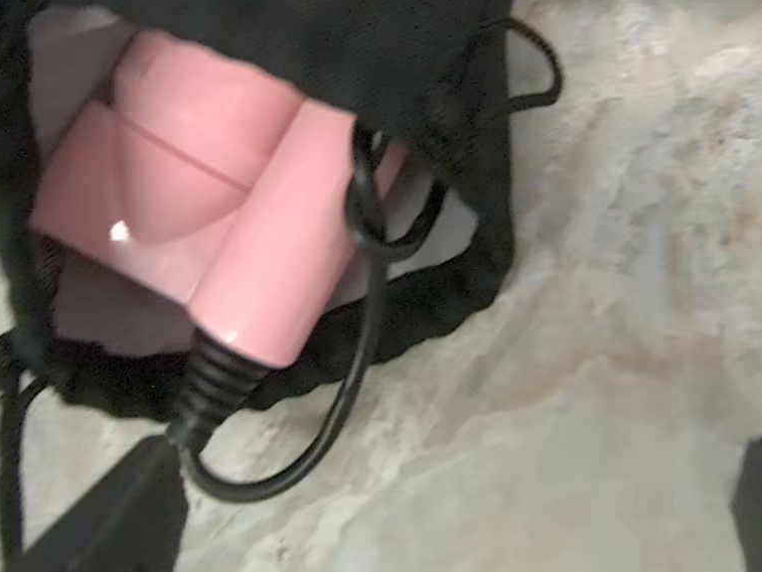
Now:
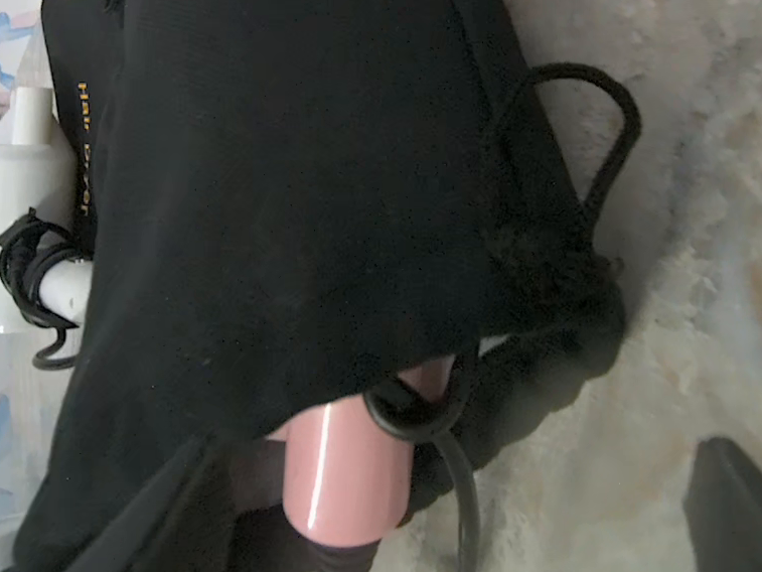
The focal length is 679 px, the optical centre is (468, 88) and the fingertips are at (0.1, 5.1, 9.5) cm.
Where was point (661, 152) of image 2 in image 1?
[622, 151]
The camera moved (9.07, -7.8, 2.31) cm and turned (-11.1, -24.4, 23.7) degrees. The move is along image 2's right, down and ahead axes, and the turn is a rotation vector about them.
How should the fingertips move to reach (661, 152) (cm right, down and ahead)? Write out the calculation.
Match in image 1: (622, 151)
Lens distortion: small
Corrected for the turn = (622, 151) rotated by (11.1, 24.4, -23.7) degrees = (964, -133)
Parallax in x = 964 - 661 = 303 px
Pixels from centre = 964 - 468 = 496 px
Depth = (focal length × move right - pixels from centre × move ahead) / parallax = (679 × 9.07 - 496 × 2.31) / 303 = (6158.53 - 1145.76) / 303 = 5012.77 / 303 = 16.5 cm
Right of the camera = (x - centre x) × depth / focal length = (661 - 468) × 16.5 / 679 = 4.7 cm
Down from the camera = (y - centre y) × depth / focal length = (152 - 88) × 16.5 / 679 = 1.6 cm
From the fingertips = (right, down, depth) - fingertips = (4.7, 1.6, 16.5) - (0.1, 5.1, 9.5) = (4.6, -3.5, 7.0) cm
Would the fingertips close on that exact spot? no
